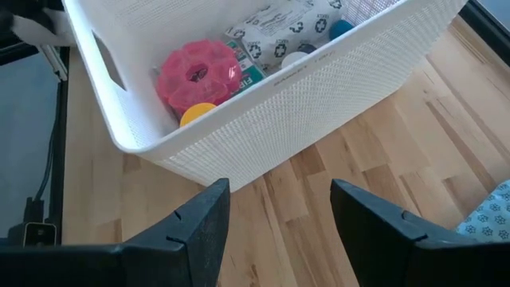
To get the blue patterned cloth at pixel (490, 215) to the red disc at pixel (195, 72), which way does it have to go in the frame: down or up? up
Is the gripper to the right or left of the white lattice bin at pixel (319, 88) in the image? left
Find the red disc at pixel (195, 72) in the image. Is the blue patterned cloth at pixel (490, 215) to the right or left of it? right
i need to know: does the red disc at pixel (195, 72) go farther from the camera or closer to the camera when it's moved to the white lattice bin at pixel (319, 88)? closer
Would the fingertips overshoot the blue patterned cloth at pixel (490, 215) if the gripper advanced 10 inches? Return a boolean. True
